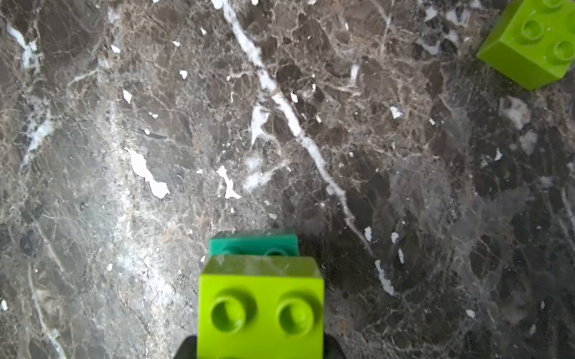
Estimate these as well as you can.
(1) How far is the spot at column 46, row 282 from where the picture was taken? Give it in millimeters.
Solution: About 166mm from the camera.
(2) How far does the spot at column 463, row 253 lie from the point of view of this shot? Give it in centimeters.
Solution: Somewhere near 17.2cm.
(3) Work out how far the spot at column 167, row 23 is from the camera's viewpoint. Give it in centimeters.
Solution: That's 16.9cm.
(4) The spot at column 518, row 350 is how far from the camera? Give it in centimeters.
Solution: 17.3cm or so.
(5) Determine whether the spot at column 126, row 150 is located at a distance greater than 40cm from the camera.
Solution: no
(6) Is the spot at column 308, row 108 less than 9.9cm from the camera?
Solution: no
